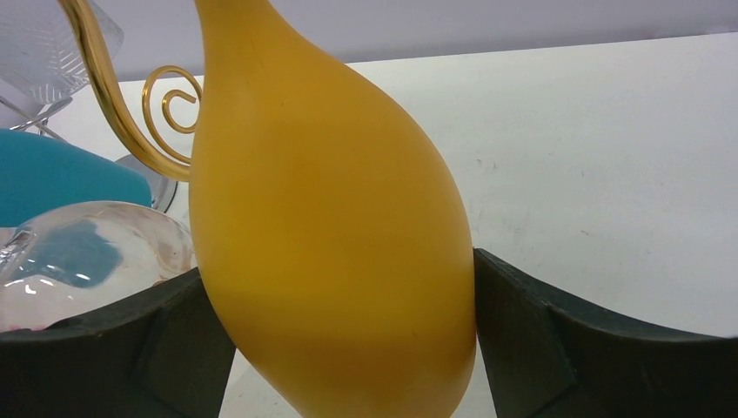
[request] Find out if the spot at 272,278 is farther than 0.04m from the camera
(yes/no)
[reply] yes
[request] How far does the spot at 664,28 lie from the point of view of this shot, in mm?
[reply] about 403mm
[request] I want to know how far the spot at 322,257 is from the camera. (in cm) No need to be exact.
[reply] about 8cm
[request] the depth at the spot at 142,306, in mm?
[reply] about 84mm
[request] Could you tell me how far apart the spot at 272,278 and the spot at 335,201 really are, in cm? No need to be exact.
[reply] about 2cm
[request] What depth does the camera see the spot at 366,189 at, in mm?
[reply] about 81mm
